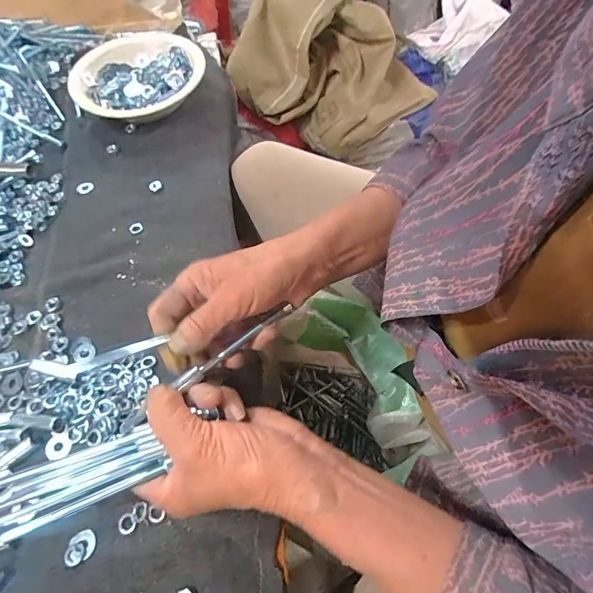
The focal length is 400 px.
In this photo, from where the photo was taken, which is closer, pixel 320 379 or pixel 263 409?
pixel 263 409

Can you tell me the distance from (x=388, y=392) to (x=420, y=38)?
0.74 metres

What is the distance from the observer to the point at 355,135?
73.2 centimetres

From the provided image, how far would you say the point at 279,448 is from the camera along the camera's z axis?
0.23 m

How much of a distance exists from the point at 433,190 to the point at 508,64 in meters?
0.08

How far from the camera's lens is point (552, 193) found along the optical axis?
0.18 m

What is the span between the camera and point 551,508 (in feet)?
0.64

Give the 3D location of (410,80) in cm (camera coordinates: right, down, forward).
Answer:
(23.8, -44.9, 82.8)

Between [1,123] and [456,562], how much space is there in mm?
667

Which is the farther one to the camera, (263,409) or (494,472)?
(263,409)

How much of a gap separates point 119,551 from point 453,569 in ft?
0.72

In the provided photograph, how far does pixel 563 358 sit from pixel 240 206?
1.171 ft

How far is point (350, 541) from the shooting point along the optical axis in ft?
0.72

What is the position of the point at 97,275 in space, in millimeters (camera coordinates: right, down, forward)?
(-200, -22, 402)

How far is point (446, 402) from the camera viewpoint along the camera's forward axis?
0.26m

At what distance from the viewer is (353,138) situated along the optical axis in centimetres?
73.5

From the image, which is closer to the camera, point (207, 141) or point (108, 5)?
point (207, 141)

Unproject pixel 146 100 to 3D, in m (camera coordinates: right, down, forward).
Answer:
(-0.195, -0.254, 0.518)

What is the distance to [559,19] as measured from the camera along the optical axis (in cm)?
21.3

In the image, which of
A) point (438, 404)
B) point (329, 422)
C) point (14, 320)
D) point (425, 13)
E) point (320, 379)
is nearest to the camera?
point (438, 404)

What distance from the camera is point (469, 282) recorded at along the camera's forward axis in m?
0.25

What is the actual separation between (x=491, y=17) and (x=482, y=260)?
0.81 metres

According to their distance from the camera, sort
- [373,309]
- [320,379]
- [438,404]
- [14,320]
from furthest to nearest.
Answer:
[320,379] → [373,309] → [14,320] → [438,404]
